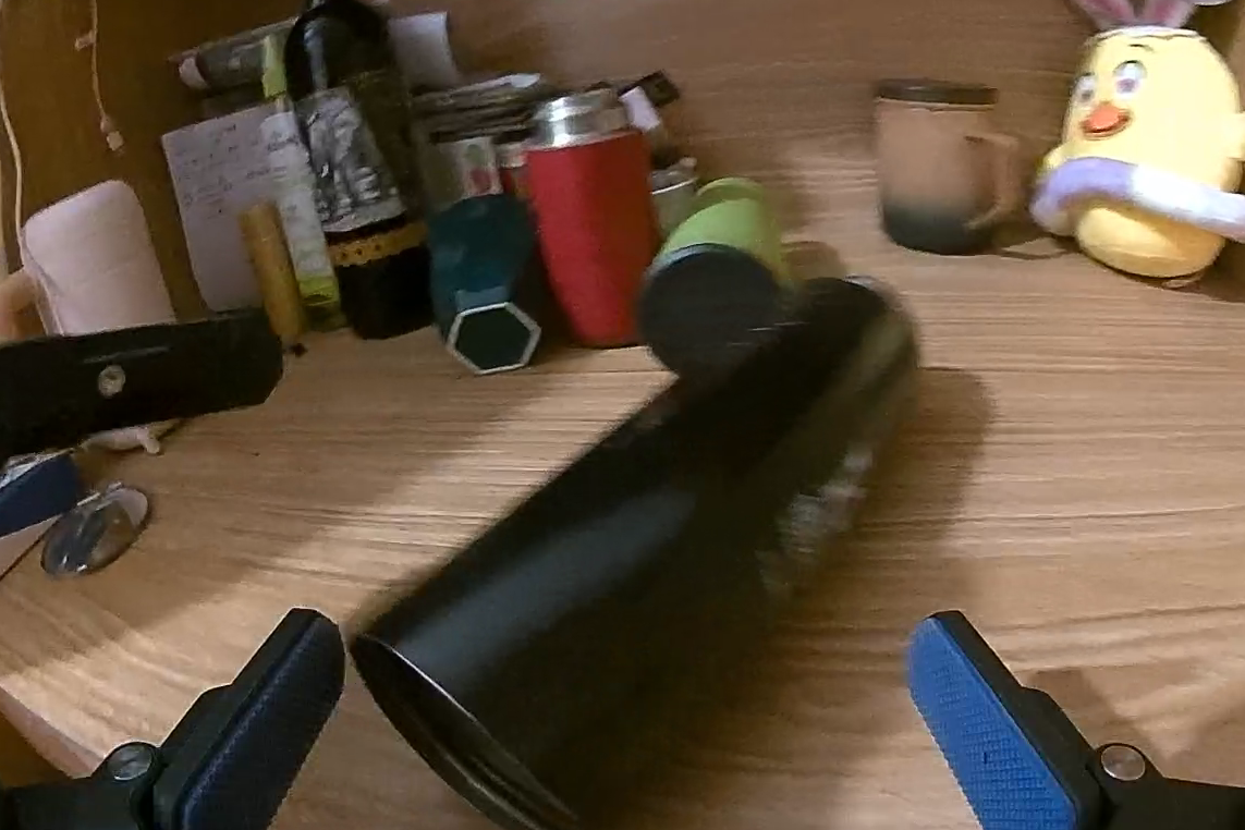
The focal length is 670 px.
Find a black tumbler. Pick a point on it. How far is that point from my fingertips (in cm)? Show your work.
Where the fingertips would meet: at (628, 615), depth ≈ 12.9 cm
Black tumbler: at (547, 668), depth ≈ 10.7 cm
Ahead = object depth - fingertip depth = 10.7 - 12.9 = -2.2 cm
Right of the fingertips ≈ -1.4 cm
Down from the fingertips ≈ 0.3 cm
Total distance = sqrt(ahead^2 + right^2 + down^2) = sqrt((-2.2)^2 + (-1.4)^2 + 0.3^2) = 2.6 cm
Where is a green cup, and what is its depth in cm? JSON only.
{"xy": [717, 284], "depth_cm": 27.0}
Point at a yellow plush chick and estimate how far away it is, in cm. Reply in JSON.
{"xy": [1139, 177], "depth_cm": 28.0}
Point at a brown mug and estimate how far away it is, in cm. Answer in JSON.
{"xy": [947, 171], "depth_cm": 37.7}
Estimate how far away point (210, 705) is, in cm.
7.5
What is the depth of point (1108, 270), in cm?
36.6
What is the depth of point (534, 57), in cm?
47.8
